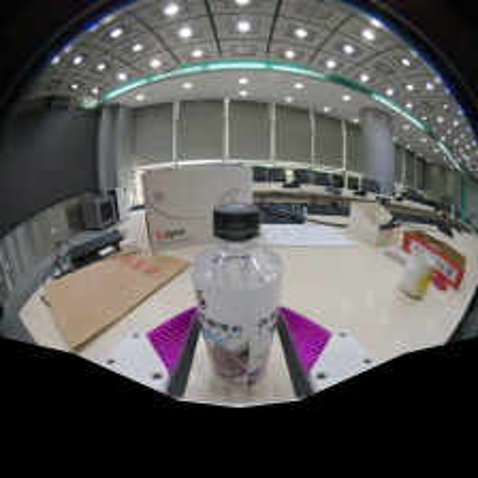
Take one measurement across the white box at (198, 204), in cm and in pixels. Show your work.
Actual size ≈ 22.2 cm
Endpoints: (195, 164), (202, 243)
Size in the image = √((202 − 195)² + (243 − 164)²) = 79 px
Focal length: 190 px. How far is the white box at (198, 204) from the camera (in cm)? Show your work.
Depth = focal length × actual size / size in the image = 190 × 22.2 / 79 = 53.4 cm
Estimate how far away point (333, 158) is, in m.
5.233
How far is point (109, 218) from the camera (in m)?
3.129
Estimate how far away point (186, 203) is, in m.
0.479
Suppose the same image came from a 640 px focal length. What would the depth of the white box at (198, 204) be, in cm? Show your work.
Depth = focal length × actual size / size in the image = 640 × 22.2 / 79 = 179.8 cm
